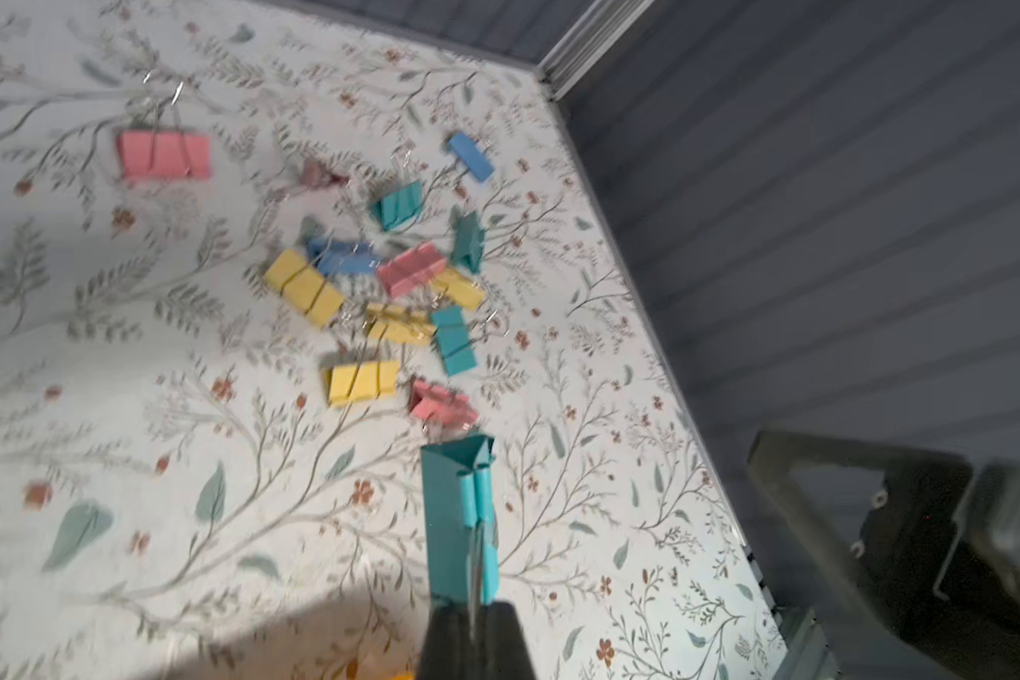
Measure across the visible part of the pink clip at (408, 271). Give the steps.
Real size ≈ 5.1 cm
Endpoints: (383, 284), (442, 254)
Size in the image = √((442 − 383)² + (284 − 254)²) = 66 px
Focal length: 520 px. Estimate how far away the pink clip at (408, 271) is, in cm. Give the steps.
Depth = focal length × real size / size in the image = 520 × 5.1 / 66 = 40.2 cm
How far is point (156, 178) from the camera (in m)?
0.331
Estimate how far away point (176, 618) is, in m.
0.258
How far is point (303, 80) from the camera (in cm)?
43.5
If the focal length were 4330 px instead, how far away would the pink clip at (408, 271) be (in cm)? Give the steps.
Depth = focal length × real size / size in the image = 4330 × 5.1 / 66 = 334.6 cm
